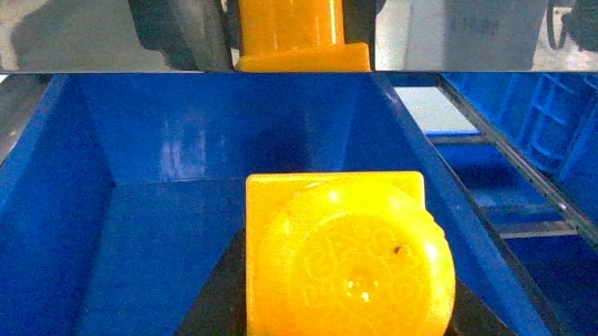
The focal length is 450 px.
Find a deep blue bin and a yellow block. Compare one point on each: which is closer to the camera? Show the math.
Deep blue bin: pixel (137, 237), depth ~ 52.5 cm
Yellow block: pixel (348, 282), depth ~ 6.3 cm
Comparison: 6.3 < 52.5
Closer: yellow block
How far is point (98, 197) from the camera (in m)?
0.523
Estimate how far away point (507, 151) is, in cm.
77.9
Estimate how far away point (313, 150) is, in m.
0.591
